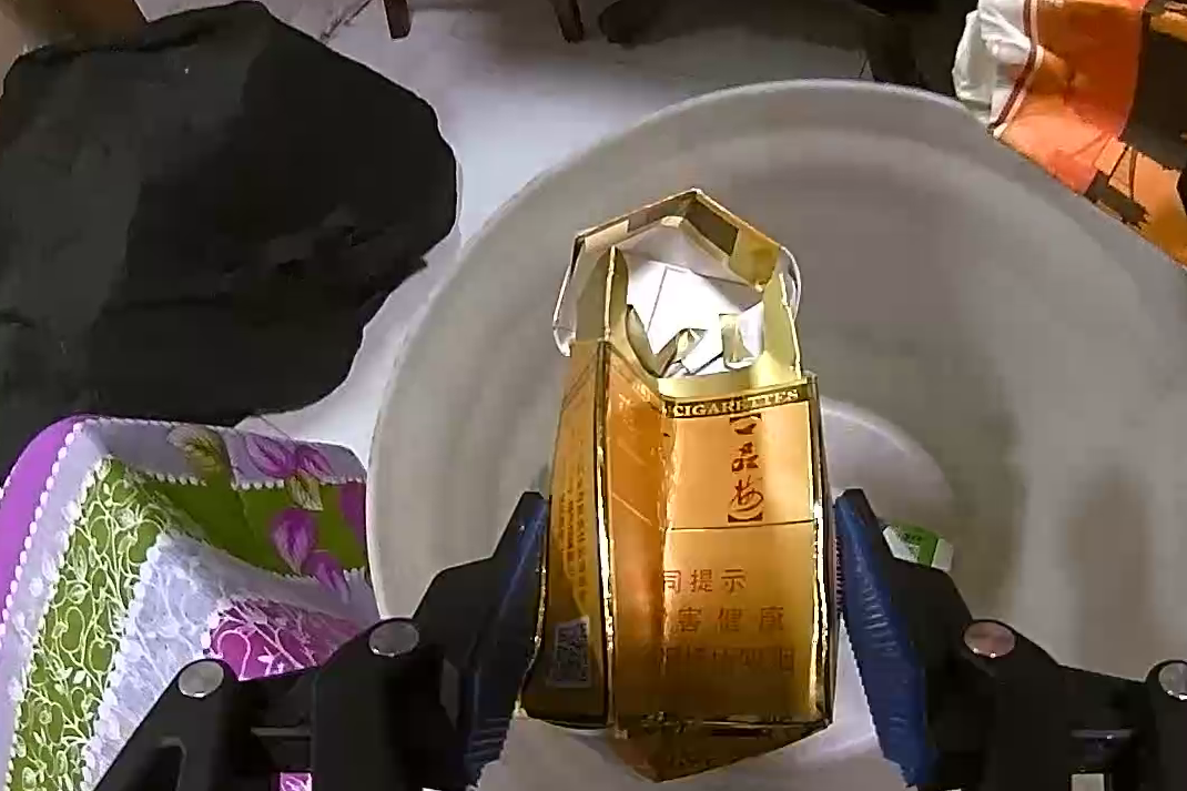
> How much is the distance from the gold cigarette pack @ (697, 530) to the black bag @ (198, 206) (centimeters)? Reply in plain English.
The distance from the gold cigarette pack @ (697, 530) to the black bag @ (198, 206) is 87.2 centimeters.
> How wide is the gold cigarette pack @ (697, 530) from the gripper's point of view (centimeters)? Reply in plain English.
Edge to edge, the gold cigarette pack @ (697, 530) spans 4.5 centimeters.
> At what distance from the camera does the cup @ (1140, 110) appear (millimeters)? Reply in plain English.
Relative to the camera, the cup @ (1140, 110) sits at a depth of 97 millimeters.
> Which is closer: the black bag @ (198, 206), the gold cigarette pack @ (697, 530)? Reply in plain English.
Of the black bag @ (198, 206) and the gold cigarette pack @ (697, 530), nearest the camera position is the gold cigarette pack.
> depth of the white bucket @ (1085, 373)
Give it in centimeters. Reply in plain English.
From the lens, the white bucket @ (1085, 373) is about 22.0 centimeters away.
